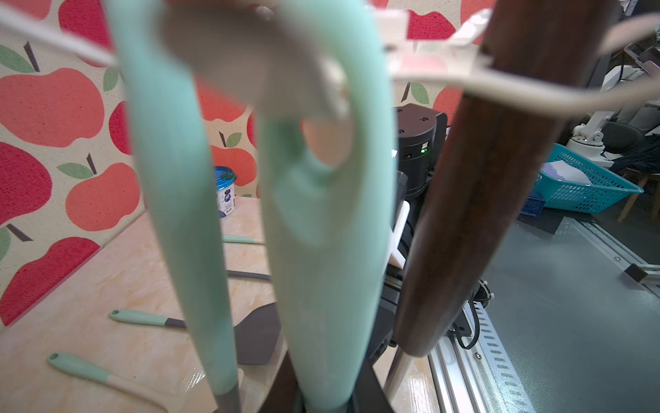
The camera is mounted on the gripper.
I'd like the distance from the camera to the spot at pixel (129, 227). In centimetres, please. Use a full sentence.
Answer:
The z-distance from the camera to the spot at pixel (129, 227) is 59.0 cm.
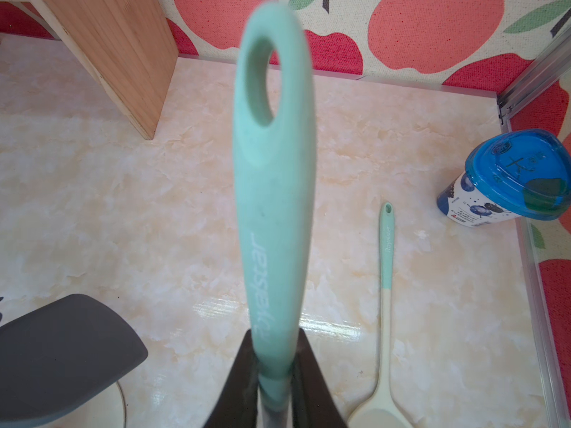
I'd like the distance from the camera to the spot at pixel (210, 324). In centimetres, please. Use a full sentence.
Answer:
The z-distance from the camera to the spot at pixel (210, 324) is 30.6 cm.
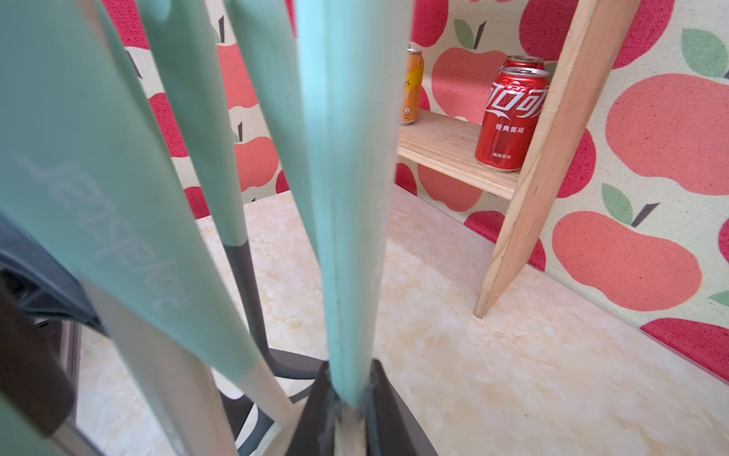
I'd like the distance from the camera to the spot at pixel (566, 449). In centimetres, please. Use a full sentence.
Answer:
The z-distance from the camera to the spot at pixel (566, 449) is 35.6 cm.
